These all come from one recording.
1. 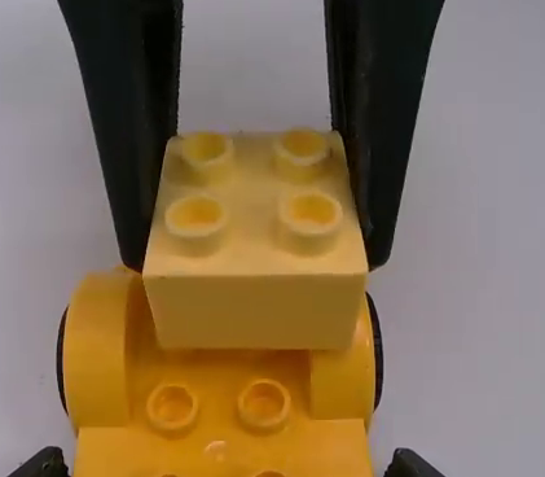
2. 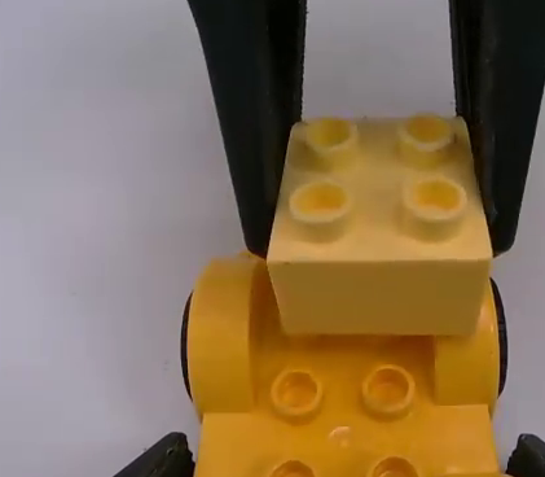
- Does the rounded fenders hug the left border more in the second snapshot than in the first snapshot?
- no
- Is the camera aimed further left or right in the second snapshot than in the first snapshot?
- left
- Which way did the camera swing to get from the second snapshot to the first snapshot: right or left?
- right
